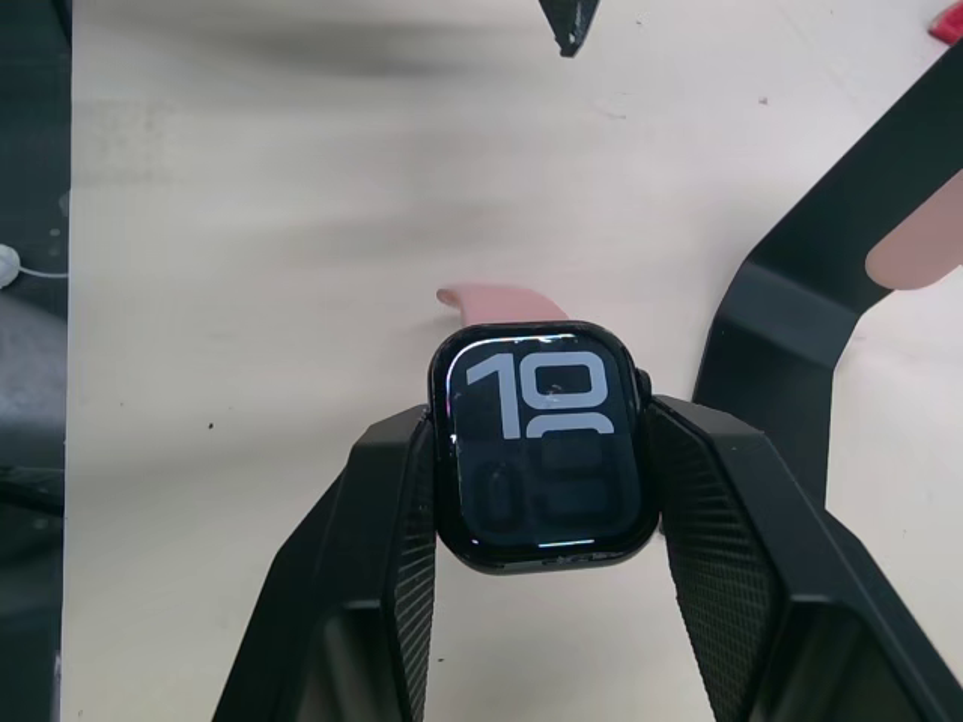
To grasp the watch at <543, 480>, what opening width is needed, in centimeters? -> The watch at <543, 480>: about 3.3 centimeters.
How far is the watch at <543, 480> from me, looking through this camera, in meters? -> It's 0.089 meters away.
